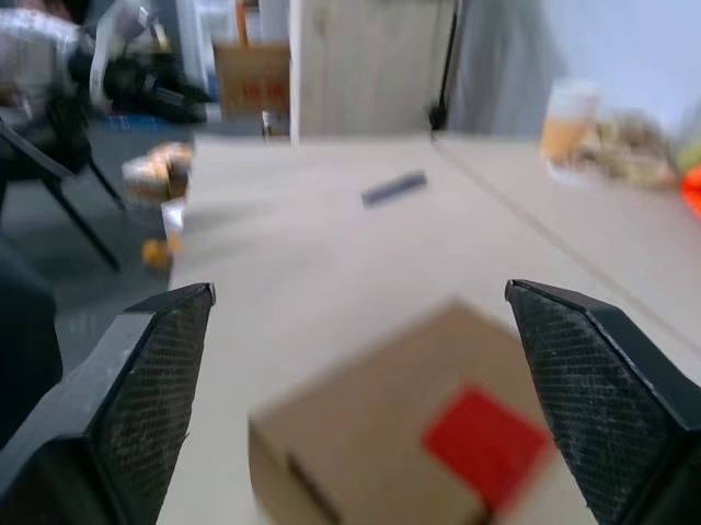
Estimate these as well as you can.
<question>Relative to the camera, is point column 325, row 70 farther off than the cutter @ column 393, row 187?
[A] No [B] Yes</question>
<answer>[B] Yes</answer>
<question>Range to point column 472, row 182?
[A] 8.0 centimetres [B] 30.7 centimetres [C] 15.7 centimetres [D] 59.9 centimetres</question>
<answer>[D] 59.9 centimetres</answer>
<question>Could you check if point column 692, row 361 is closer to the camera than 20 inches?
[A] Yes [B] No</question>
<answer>[A] Yes</answer>
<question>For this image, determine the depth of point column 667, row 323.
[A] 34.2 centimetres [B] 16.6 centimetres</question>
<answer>[A] 34.2 centimetres</answer>
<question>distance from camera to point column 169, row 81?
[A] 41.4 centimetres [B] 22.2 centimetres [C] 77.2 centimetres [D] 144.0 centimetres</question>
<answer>[A] 41.4 centimetres</answer>
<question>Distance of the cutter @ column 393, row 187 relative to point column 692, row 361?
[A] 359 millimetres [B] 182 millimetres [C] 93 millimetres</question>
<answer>[A] 359 millimetres</answer>
